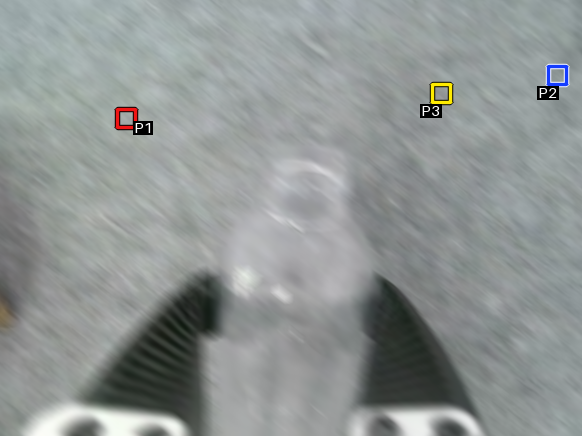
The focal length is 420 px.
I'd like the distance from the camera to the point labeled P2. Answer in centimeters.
Roughly 24.0 cm
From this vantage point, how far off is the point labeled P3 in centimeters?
Roughly 24.2 cm
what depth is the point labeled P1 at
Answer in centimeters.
Roughly 25.0 cm
